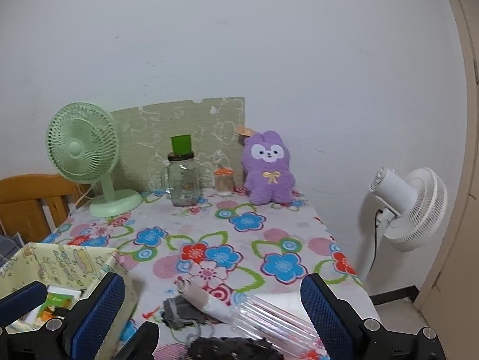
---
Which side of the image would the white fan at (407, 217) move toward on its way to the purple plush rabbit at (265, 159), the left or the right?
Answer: left
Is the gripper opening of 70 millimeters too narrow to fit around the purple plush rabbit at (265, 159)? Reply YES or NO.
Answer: YES
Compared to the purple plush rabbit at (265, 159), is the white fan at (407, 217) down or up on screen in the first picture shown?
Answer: down
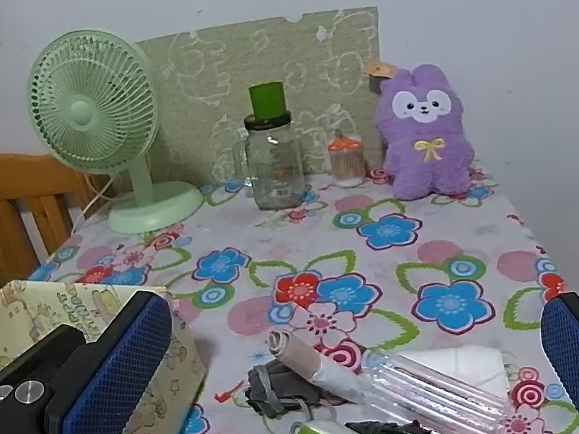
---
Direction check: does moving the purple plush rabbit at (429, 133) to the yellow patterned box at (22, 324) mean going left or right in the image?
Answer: left
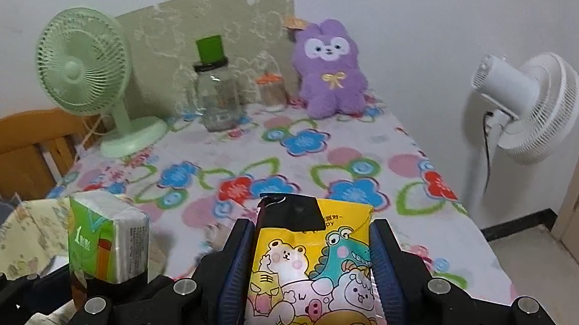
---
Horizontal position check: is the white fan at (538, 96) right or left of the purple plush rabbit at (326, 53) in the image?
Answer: right
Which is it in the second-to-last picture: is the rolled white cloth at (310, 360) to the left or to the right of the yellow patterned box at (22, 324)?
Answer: right
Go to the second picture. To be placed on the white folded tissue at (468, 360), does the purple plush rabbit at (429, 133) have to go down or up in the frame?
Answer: down
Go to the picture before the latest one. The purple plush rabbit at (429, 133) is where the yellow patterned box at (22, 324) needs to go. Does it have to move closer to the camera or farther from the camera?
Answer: farther
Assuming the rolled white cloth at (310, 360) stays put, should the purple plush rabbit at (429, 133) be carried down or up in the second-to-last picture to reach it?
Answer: down
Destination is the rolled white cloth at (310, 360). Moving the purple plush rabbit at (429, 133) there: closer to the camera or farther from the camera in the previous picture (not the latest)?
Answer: closer
